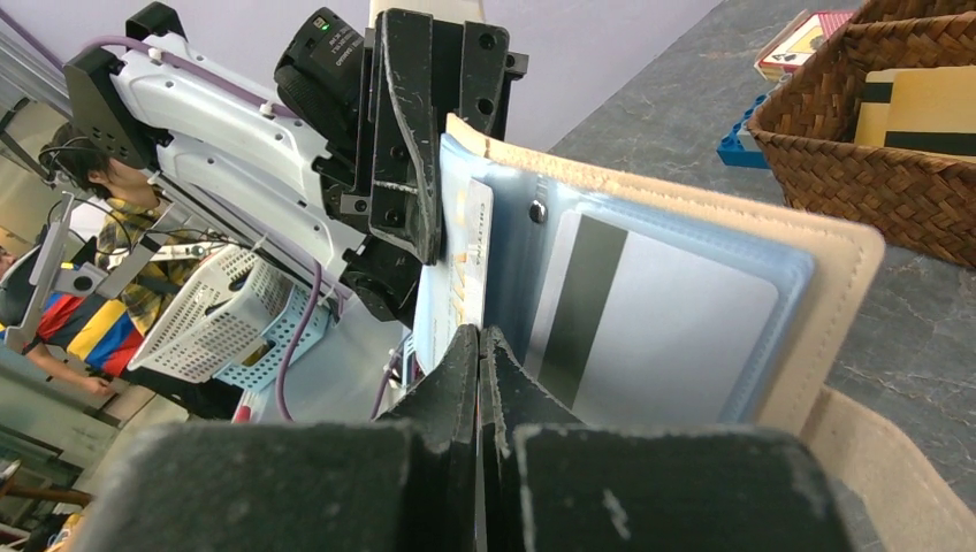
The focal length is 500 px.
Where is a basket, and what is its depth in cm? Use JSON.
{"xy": [225, 309], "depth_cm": 76.7}
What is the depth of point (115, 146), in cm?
42.9
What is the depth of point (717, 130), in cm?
47.4
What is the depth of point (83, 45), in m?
0.648
